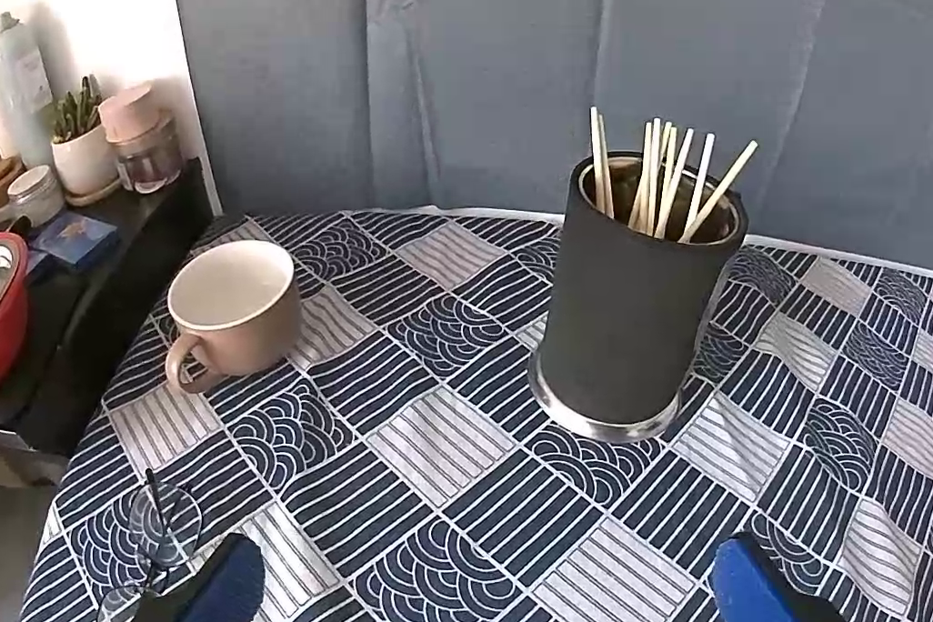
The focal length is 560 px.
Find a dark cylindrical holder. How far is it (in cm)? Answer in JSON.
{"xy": [631, 295], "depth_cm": 29.9}
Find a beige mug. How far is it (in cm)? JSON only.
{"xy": [237, 299], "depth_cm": 40.0}
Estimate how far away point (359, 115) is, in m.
0.47
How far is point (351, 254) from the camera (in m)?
0.51
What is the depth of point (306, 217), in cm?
54.0
